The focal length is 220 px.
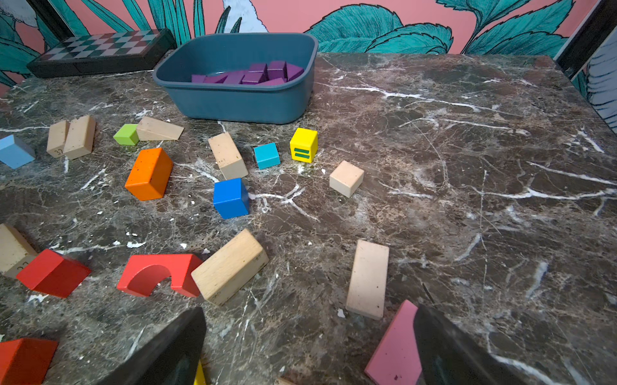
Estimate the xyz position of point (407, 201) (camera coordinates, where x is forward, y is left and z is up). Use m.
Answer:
(0.247, -0.117, -0.004)

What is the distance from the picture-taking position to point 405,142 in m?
0.299

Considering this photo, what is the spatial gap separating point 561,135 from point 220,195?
44.1cm

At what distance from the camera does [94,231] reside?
0.840 feet

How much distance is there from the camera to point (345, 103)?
0.360 meters

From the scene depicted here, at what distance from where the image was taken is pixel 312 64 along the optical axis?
0.305 m

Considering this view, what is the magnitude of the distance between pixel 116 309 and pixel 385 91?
1.471ft

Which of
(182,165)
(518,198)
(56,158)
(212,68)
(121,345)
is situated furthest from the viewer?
(212,68)

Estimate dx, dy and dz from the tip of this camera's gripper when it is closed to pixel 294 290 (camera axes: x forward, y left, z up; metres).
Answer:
(0.108, 0.011, -0.030)

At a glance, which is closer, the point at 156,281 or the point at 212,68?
the point at 156,281

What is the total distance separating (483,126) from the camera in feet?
1.003

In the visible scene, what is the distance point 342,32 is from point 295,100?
0.287 meters

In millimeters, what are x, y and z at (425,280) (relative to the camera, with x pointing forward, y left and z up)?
(199, -110, -71)

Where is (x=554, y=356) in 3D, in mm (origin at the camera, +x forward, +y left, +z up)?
(162, -188, -112)

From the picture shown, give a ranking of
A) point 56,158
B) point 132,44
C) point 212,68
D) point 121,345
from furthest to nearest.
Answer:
point 132,44 → point 212,68 → point 56,158 → point 121,345

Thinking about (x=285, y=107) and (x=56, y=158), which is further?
(x=56, y=158)

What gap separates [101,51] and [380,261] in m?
0.703

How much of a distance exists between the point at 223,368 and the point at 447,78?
19.51 inches

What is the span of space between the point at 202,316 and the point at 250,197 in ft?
0.595

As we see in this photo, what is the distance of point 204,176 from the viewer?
0.292 m

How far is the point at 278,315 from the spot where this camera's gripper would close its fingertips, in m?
0.110

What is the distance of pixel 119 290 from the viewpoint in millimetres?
215

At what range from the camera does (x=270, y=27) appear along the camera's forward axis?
0.499 meters

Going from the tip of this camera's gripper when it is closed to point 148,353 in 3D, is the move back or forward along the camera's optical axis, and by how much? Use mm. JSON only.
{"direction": "back", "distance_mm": 27}

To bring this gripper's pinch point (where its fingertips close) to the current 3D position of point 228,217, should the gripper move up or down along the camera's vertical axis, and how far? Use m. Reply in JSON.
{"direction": "up", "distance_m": 0.030}

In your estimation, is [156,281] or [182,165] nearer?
[156,281]

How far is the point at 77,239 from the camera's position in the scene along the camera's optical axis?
0.825 feet
